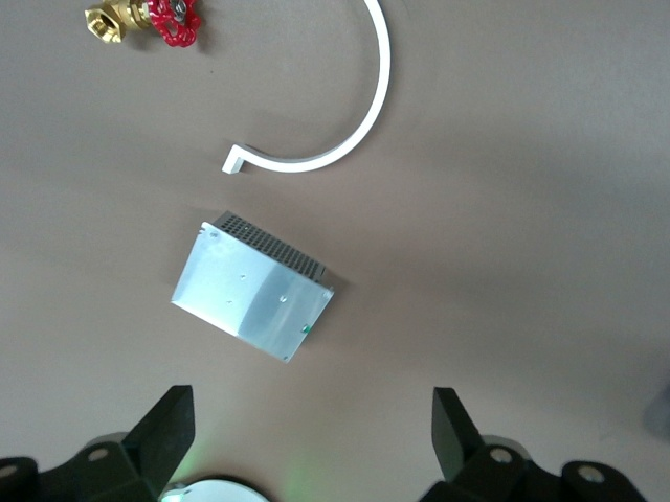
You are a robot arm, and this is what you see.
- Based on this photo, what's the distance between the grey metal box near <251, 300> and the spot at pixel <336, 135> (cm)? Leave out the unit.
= 17
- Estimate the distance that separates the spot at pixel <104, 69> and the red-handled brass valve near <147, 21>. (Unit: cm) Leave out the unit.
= 7
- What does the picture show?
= A robot gripper's view of a plain surface holding a brass valve with a red handle, a curved white piece and a silver metal box with a perforated side.
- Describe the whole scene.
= A few objects are spread out on a plain grey-beige surface: a brass valve with a red wheel handle at the top left, a curved white strip near the top, and a silver metal box with a perforated side below it. Two black gripper fingers reach in from the bottom corners, with part of a round, pale object between them at the bottom edge. There are soft shadows and a faint green glow near the bottom.
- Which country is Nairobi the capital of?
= Kenya
